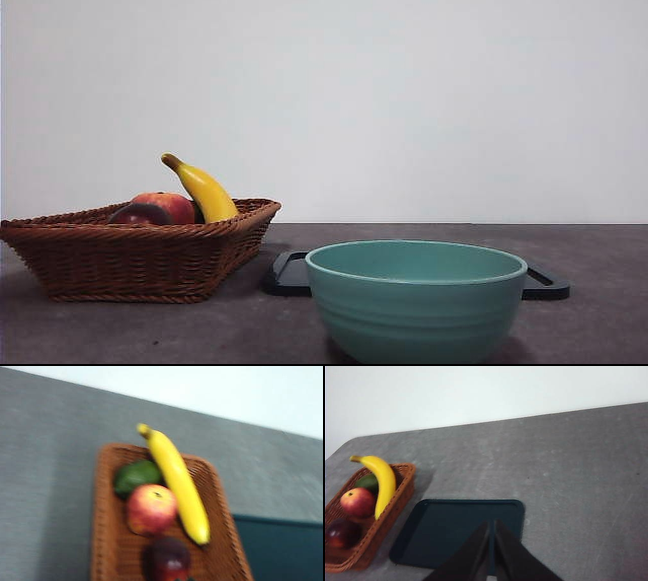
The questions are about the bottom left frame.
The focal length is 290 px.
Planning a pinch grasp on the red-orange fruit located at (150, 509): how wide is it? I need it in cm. 6.8 centimetres
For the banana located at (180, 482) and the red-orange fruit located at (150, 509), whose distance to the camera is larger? The banana
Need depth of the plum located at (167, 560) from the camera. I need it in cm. 34.2 centimetres
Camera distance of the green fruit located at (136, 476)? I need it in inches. 16.7 inches
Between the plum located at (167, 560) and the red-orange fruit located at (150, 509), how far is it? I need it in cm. 7.5 centimetres
